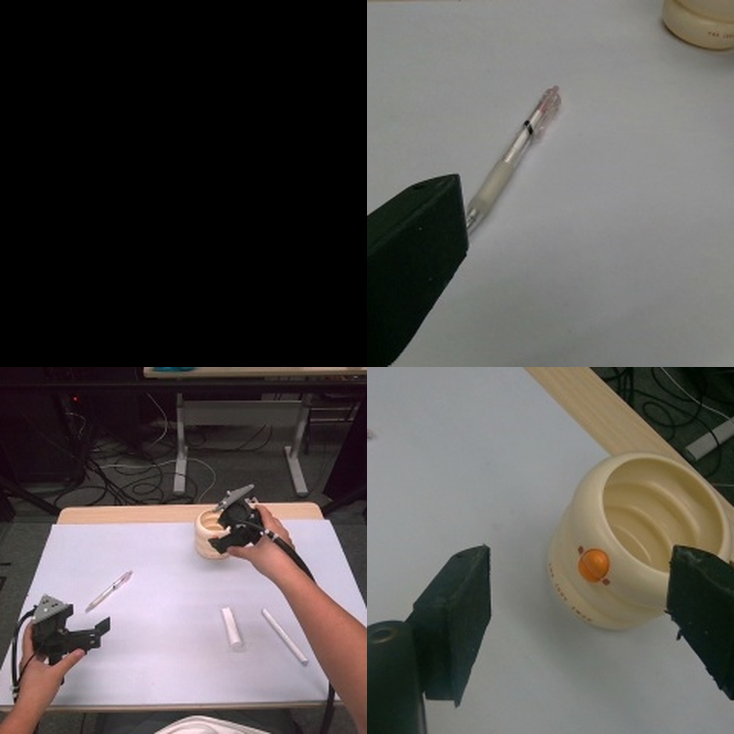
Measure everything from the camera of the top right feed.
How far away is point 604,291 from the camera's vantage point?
0.175m

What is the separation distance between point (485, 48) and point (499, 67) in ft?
0.115

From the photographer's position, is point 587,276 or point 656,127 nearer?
point 587,276

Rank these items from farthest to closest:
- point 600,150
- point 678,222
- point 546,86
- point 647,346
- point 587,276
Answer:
point 546,86 → point 600,150 → point 678,222 → point 587,276 → point 647,346

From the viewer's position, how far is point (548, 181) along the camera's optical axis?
0.222 m

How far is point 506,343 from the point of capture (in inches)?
6.25

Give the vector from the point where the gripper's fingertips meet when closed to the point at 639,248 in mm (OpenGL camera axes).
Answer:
(25, -37, -83)

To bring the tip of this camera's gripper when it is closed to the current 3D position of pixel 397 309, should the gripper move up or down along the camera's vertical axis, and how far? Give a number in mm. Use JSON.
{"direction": "down", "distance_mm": 22}

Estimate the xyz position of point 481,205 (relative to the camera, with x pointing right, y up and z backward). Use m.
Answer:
(-0.039, -0.013, -0.199)

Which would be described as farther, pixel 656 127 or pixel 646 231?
pixel 656 127

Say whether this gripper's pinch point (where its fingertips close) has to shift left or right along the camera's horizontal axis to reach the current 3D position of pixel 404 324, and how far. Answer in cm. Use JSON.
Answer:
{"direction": "left", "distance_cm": 5.6}

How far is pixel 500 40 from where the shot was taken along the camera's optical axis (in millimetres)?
331

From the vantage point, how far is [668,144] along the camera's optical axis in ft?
0.819

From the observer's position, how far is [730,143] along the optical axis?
255 millimetres

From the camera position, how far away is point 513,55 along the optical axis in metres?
0.316

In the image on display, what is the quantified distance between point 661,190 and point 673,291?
72 millimetres

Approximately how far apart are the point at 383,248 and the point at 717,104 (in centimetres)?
30.1

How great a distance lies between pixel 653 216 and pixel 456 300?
122mm

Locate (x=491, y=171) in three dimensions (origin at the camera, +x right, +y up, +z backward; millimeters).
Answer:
(-36, 7, -216)

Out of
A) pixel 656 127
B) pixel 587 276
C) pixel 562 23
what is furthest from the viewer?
pixel 562 23

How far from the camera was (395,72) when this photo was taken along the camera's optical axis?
0.287 meters

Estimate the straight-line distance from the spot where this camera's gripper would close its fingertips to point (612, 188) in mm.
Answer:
112

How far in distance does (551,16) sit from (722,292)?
1.084 feet

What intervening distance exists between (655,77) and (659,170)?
0.402ft

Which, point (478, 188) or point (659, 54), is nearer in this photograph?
point (478, 188)

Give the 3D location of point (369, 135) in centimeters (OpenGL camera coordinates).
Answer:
(-11.8, 3.2, -24.2)

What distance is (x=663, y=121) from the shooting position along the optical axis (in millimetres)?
267
